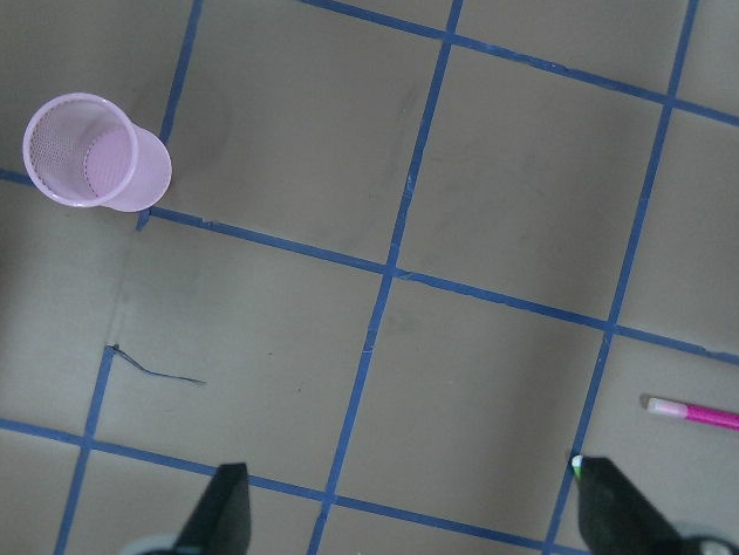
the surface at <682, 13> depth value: 55.4 cm
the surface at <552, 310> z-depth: 56.0 cm
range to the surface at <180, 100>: 52.9 cm
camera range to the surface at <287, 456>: 55.1 cm
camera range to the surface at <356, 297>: 54.8 cm
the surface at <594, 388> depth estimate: 56.6 cm
